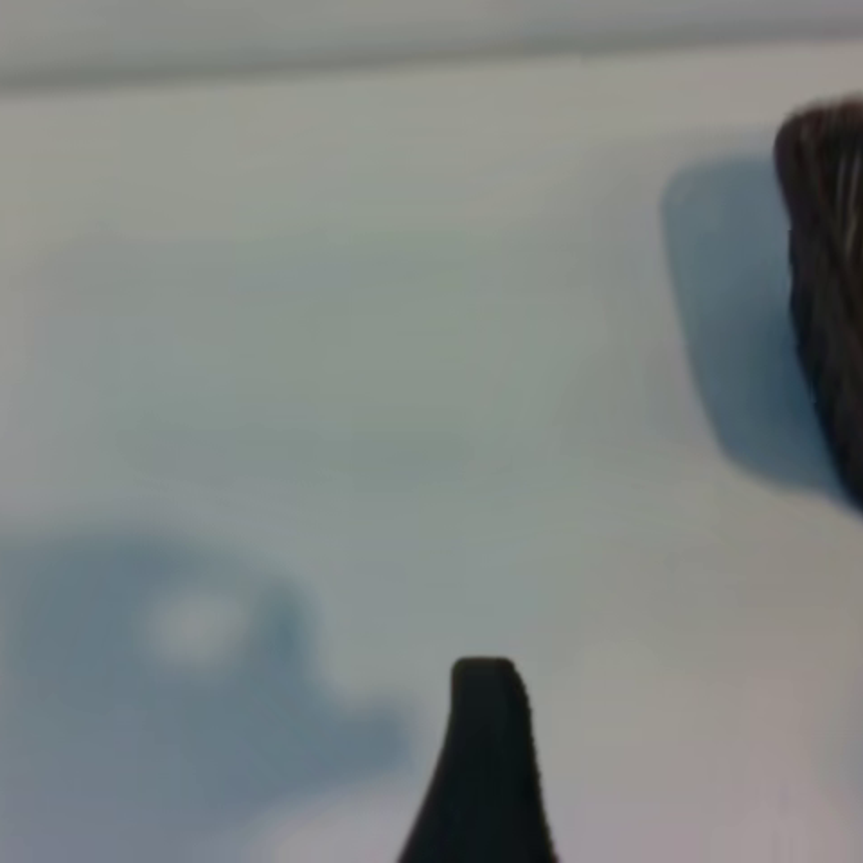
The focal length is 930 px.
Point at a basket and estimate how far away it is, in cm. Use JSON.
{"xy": [862, 306], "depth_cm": 37.9}
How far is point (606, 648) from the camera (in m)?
0.368
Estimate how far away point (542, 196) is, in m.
0.495
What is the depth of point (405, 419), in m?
0.418
